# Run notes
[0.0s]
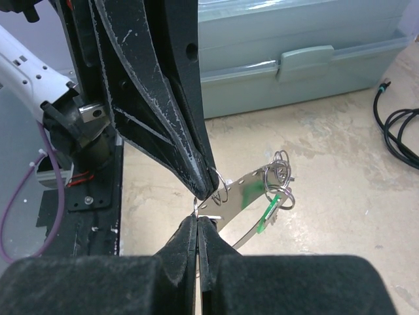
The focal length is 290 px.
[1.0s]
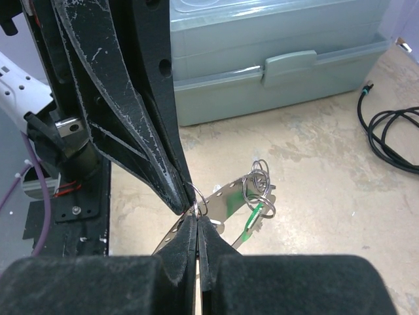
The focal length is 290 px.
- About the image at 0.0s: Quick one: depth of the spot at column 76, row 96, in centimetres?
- ~39.2 centimeters
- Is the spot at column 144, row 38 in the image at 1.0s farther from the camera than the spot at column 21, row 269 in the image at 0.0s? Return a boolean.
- True
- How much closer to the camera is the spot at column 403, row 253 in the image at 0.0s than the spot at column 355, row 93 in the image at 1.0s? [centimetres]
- 21.3 centimeters
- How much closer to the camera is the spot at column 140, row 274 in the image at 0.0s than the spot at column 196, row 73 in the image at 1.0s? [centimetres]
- 43.3 centimeters
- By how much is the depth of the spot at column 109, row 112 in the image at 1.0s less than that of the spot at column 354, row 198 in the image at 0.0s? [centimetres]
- 28.0 centimeters
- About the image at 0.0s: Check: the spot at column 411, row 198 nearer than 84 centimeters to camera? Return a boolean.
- True
